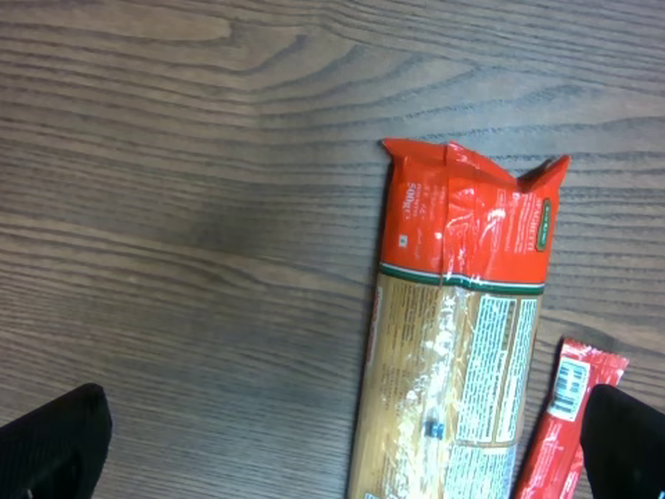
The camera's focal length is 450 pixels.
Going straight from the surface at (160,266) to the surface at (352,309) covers 11 cm.
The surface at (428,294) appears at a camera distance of 21 cm.
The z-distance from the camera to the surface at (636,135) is 23 cm.
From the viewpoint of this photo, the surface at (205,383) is 26 cm away.
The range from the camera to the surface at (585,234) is 24 cm.
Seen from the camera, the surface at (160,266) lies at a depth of 25 cm.
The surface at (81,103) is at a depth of 24 cm.
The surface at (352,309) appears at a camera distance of 25 cm.
